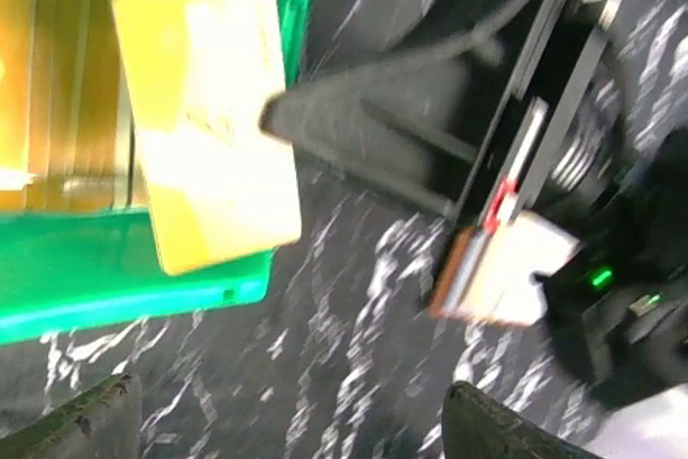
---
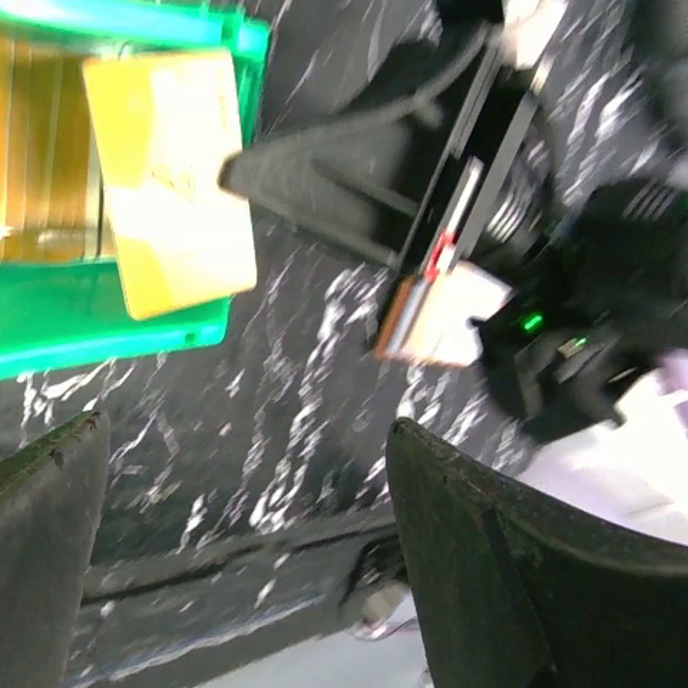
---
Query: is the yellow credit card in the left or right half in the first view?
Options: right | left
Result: left
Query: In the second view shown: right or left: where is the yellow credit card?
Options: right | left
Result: left
